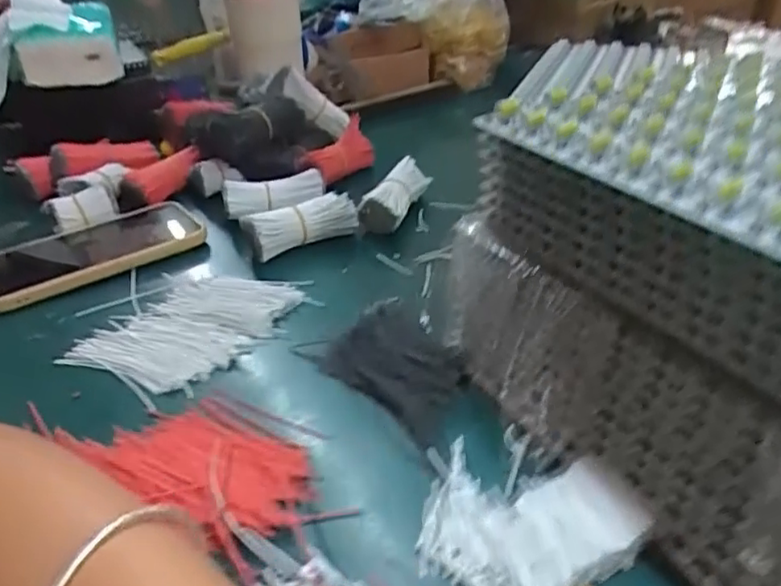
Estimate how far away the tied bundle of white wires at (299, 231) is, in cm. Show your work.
Endpoints: (249, 240), (355, 205)
True size ≈ 9.0 cm
Size in the image = √((355 − 249)² + (240 − 205)²) = 112 px
Focal length ≈ 630 px
Distance from the camera = focal length × true size / size in the image = 630 × 9.0 / 112 = 50.6 cm
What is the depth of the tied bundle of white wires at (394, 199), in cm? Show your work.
Endpoints: (363, 228), (422, 171)
True size ≈ 7.2 cm
Size in the image = √((422 − 363)² + (228 − 171)²) = 82 px
Distance from the camera = focal length × true size / size in the image = 630 × 7.2 / 82 = 55.3 cm
